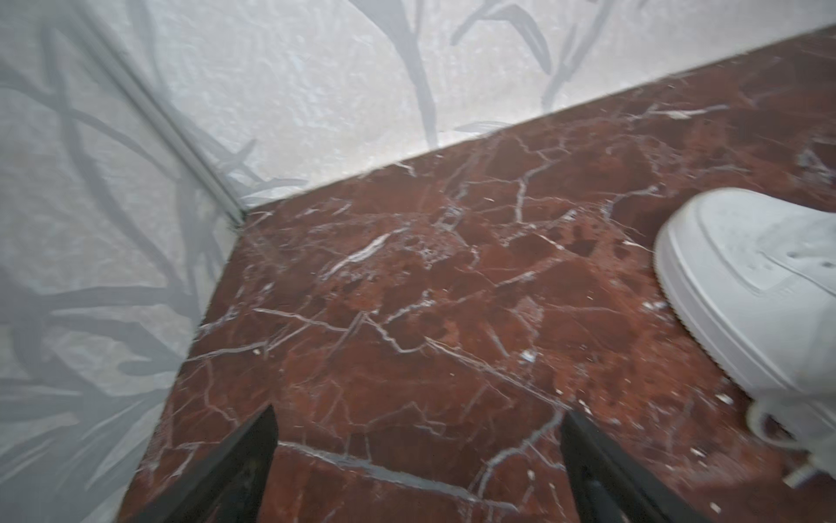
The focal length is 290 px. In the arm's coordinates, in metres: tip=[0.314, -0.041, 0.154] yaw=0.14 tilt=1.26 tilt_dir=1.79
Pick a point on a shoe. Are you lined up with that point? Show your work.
Shoe: pixel (744, 256)
Going straight down, the gripper lands at: (466, 504)
Error right in the picture ≈ 0.213 m
Error up in the picture ≈ 0.110 m
Picture right, in the arm's axes = (cos(yaw), sin(yaw)) = (cos(0.14), sin(0.14)) = (0.990, 0.140)
Picture up, in the arm's axes = (-sin(yaw), cos(yaw)) = (-0.140, 0.990)
Move = error right × picture right + error up × picture up = 0.213 × (0.990, 0.140) + 0.110 × (-0.140, 0.990) = (0.195, 0.139) m
New position = tip + move = (0.314, -0.041) + (0.195, 0.139) = (0.509, 0.098) m
Distance to move = √(0.195² + 0.139²) = 0.239 m
Lined up (within 0.02 m)? 0.239 ≥ 0.02, so no
